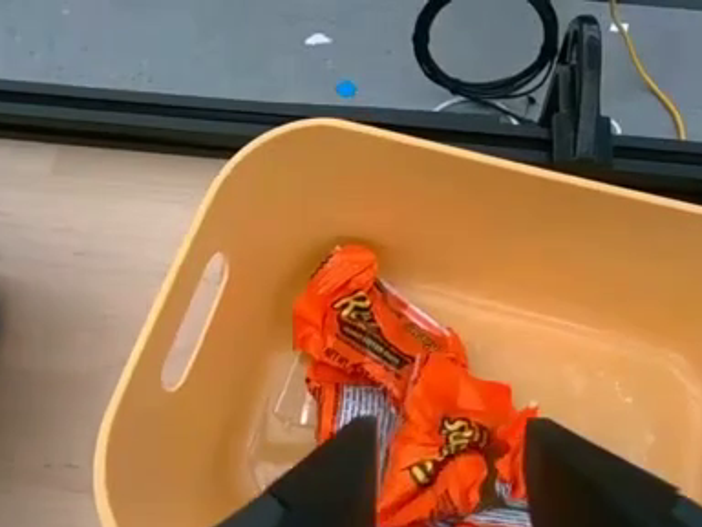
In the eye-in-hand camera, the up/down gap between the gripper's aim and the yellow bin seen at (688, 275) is 3 mm up.
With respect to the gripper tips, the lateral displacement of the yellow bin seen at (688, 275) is 89 mm right.
